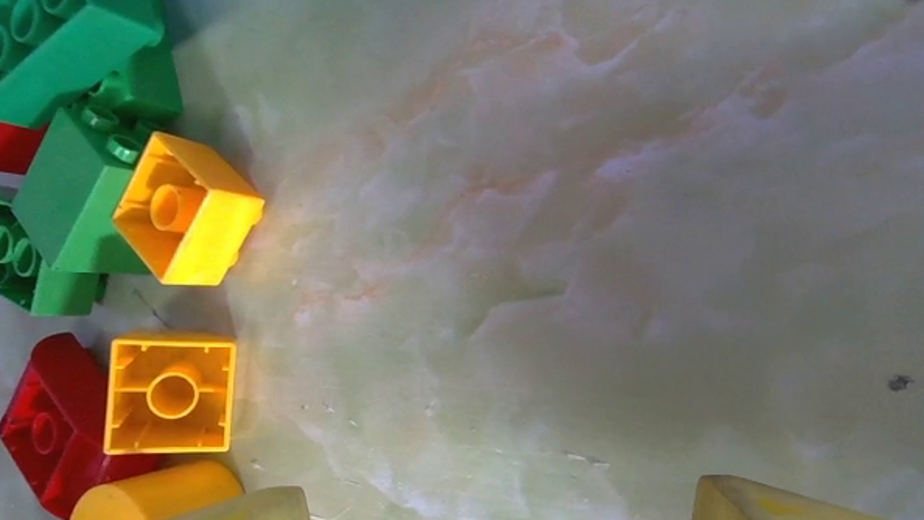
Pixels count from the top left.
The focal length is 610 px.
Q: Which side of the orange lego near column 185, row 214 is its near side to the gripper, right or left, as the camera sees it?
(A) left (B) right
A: (B) right
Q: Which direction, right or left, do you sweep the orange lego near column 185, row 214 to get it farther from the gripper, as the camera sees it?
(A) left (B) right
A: (A) left
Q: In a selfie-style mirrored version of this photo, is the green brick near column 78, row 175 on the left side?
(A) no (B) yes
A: (A) no
